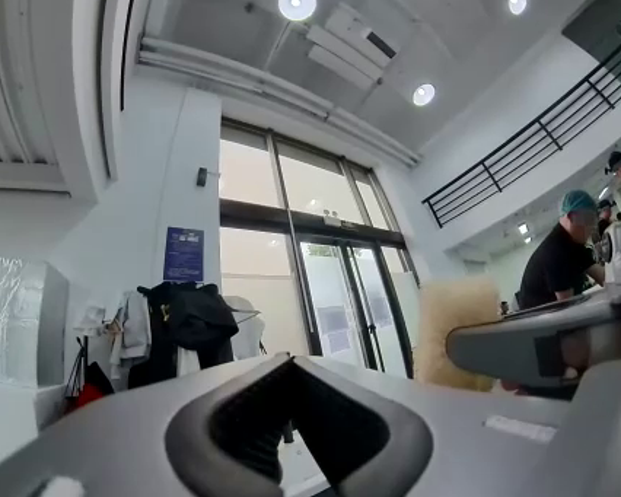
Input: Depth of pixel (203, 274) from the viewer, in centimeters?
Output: 156.2
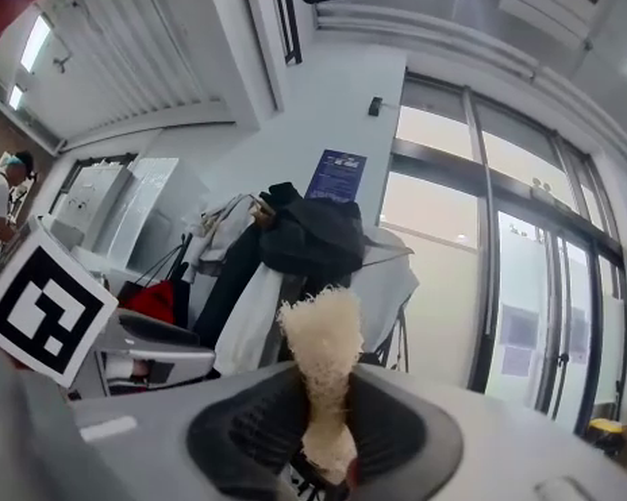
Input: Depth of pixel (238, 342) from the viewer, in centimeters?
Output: 54.6
